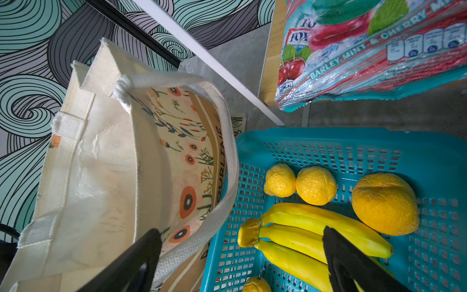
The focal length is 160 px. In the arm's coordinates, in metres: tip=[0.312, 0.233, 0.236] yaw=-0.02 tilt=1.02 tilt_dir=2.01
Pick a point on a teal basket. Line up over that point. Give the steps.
Teal basket: pixel (427, 157)
Where the gripper would land: (314, 225)
Gap right in the picture ≈ 0.123 m
Gap up in the picture ≈ 0.057 m
Picture right, in the arm's axes = (cos(yaw), sin(yaw)) = (cos(-0.02), sin(-0.02)) = (1.000, -0.020)
Picture up, in the arm's axes = (-sin(yaw), cos(yaw)) = (0.020, 1.000)
Move = gap right × picture right + gap up × picture up = 0.123 × (1.000, -0.020) + 0.057 × (0.020, 1.000) = (0.124, 0.055) m
Goal = tip + move = (0.312, 0.233) + (0.124, 0.055) = (0.436, 0.288) m
Distance to move = √(0.124² + 0.055²) = 0.136 m
Lined up before the move (within 0.02 m)? 0.136 ≥ 0.02, so no
